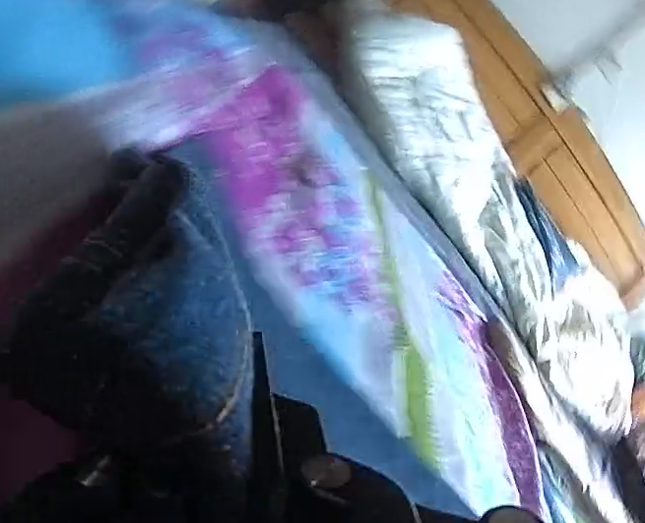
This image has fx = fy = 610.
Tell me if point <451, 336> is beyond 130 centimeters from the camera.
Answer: No
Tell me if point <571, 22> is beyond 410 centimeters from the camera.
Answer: No
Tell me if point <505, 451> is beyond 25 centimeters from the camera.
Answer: Yes
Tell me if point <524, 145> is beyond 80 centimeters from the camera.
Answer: Yes
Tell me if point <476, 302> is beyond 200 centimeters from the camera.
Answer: No
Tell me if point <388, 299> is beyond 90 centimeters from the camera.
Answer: No
